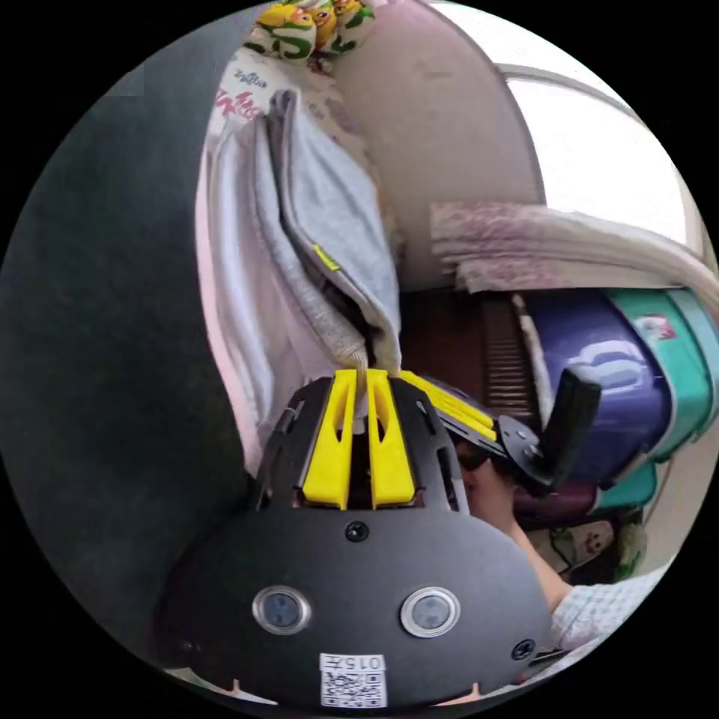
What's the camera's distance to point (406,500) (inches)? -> I'd estimate 2.3 inches.
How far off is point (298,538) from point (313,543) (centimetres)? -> Just about 0.4 centimetres.
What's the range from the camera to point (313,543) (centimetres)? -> About 4.3 centimetres.
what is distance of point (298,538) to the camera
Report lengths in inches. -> Roughly 1.7 inches from the viewpoint.
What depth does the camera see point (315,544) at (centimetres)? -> About 4.2 centimetres from the camera.
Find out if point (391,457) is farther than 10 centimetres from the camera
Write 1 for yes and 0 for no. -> 0
